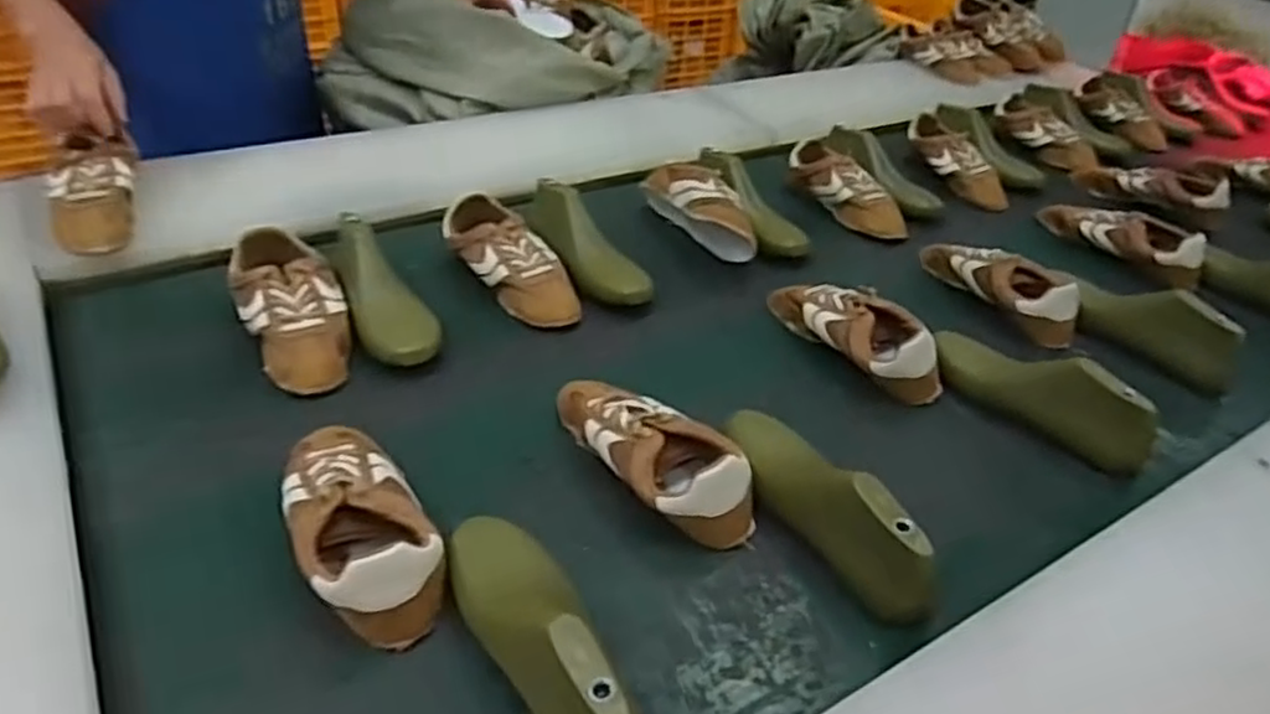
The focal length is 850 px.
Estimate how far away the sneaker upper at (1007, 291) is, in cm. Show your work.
Endpoints: (920, 255), (1077, 320)
Physical size ~ 22.1 cm
Apparent size = sqrt((1077 - 920)**2 + (320 - 255)**2) = 170 px
Distance from the camera = focal length * physical size / apparent size = 850 * 22.1 / 170 = 110.5 cm
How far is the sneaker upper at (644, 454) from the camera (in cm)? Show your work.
Endpoints: (560, 388), (754, 530)
Physical size ~ 22.0 cm
Apparent size = sqrt((754 - 560)**2 + (530 - 388)**2) = 240 px
Distance from the camera = focal length * physical size / apparent size = 850 * 22.0 / 240 = 77.9 cm
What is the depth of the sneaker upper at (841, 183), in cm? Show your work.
Endpoints: (795, 145), (904, 240)
Physical size ~ 22.2 cm
Apparent size = sqrt((904 - 795)**2 + (240 - 145)**2) = 145 px
Distance from the camera = focal length * physical size / apparent size = 850 * 22.2 / 145 = 130.1 cm
